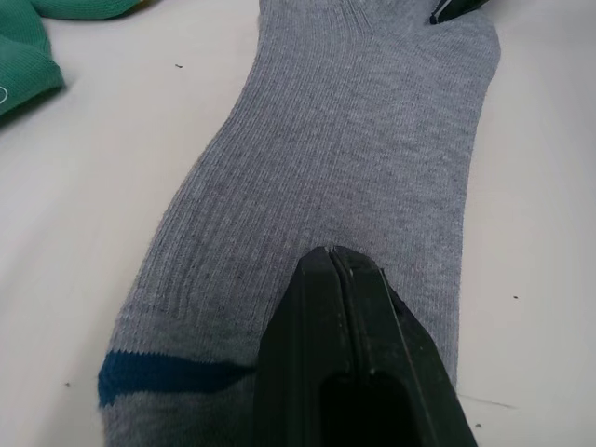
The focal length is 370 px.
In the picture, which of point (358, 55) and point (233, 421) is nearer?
point (233, 421)

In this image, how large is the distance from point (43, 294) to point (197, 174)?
0.07 metres

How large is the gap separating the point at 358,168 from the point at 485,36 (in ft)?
0.28

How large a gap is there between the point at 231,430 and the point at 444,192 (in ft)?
0.27

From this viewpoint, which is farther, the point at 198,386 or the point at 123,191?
the point at 123,191

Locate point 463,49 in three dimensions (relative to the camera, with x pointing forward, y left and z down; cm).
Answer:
(13.6, -6.2, -6.5)

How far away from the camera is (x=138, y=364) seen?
0.240 ft

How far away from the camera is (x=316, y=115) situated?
0.383 feet

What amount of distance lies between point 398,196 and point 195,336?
65 millimetres

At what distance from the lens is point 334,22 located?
0.14m

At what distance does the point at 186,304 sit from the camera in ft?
0.27

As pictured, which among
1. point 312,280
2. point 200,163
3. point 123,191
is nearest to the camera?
point 312,280

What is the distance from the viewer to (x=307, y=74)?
126 millimetres

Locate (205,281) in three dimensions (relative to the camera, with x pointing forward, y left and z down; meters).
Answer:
(0.085, 0.021, 0.013)

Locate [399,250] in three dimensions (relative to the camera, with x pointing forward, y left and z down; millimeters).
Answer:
(96, -27, 7)

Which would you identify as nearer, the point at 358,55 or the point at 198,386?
the point at 198,386

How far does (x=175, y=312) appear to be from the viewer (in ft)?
0.26

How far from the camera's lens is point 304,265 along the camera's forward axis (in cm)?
7.6

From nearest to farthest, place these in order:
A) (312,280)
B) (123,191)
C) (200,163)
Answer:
(312,280) → (200,163) → (123,191)

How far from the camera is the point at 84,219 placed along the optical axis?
0.428 ft

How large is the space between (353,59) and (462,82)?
0.04m

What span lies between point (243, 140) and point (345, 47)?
2.23 inches

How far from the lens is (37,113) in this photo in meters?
0.16
